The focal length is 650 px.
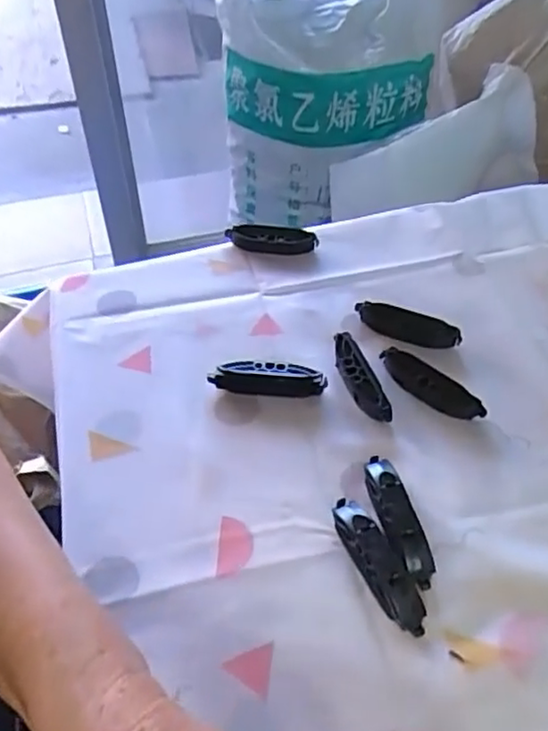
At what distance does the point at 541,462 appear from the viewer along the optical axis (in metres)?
0.42

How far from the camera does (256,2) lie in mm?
983

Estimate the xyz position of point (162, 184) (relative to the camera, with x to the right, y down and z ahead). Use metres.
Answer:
(-0.303, -0.494, 1.730)

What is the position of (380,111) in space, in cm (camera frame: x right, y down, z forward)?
(16.0, -38.2, 94.8)

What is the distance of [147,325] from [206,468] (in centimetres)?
14.0

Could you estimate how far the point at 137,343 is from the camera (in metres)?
0.49

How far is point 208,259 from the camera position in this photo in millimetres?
559

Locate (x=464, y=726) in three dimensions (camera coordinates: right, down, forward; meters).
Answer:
(0.092, 0.174, 0.326)

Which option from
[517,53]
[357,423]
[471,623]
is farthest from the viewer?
[517,53]

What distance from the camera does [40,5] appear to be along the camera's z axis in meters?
2.14

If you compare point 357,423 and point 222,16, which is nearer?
point 357,423

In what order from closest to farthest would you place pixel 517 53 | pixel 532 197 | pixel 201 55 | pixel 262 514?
pixel 262 514 → pixel 532 197 → pixel 517 53 → pixel 201 55

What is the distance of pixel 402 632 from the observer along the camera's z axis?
0.35 meters

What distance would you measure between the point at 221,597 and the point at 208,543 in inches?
1.36

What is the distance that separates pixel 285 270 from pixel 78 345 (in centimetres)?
18.4

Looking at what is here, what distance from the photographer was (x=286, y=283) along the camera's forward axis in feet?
1.76

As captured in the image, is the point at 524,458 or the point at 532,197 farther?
the point at 532,197

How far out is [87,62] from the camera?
3.464ft

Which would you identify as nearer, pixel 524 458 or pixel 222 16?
pixel 524 458

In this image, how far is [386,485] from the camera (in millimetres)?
401

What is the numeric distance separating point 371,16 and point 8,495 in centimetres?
86.2

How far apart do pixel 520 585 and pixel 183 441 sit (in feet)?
0.73

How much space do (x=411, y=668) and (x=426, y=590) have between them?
4.1 centimetres
